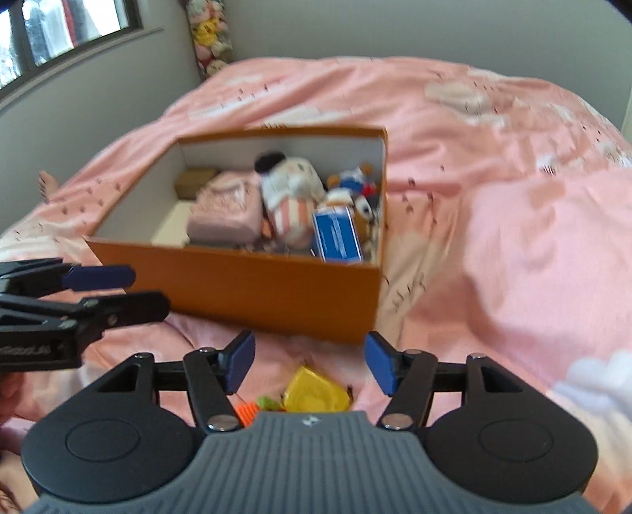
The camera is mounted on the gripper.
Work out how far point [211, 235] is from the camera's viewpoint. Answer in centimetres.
33.5
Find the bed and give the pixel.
[494, 245]
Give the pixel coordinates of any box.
[237, 277]
